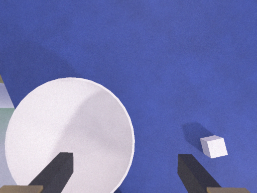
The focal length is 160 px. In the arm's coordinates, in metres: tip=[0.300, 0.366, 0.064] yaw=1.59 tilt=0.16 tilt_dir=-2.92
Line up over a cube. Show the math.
Cube: pixel (213, 146)
Going straight down, the gripper lands at: (128, 138)
Offset right in the picture ≈ 0.141 m
Offset up in the picture ≈ -0.015 m
Picture right, in the arm's axes = (cos(yaw), sin(yaw)) = (cos(1.59), sin(1.59)) = (-0.019, 1.000)
Picture up, in the arm's axes = (-sin(yaw), cos(yaw)) = (-1.000, -0.019)
Move = offset right × picture right + offset up × picture up = 0.141 × (-0.019, 1.000) + (-0.015) × (-1.000, -0.019) = (0.012, 0.141) m
New position = tip + move = (0.300, 0.366) + (0.012, 0.141) = (0.312, 0.507) m
Length of the move = √(0.012² + 0.141²) = 0.142 m
Lined up to begin with (within 0.02 m)? 0.142 ≥ 0.02, so no
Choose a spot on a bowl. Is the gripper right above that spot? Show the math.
Bowl: pixel (72, 129)
Going straight down, the gripper lands at: (128, 138)
Offset right in the picture ≈ -0.106 m
Offset up in the picture ≈ 0.006 m
Picture right, in the arm's axes = (cos(yaw), sin(yaw)) = (cos(1.59), sin(1.59)) = (-0.019, 1.000)
Picture up, in the arm's axes = (-sin(yaw), cos(yaw)) = (-1.000, -0.019)
Move = offset right × picture right + offset up × picture up = -0.106 × (-0.019, 1.000) + 0.006 × (-1.000, -0.019) = (-0.004, -0.106) m
New position = tip + move = (0.300, 0.366) + (-0.004, -0.106) = (0.296, 0.260) m
Length of the move = √((-0.004)² + (-0.106)²) = 0.106 m
Lined up (within 0.02 m)? 0.106 ≥ 0.02, so no
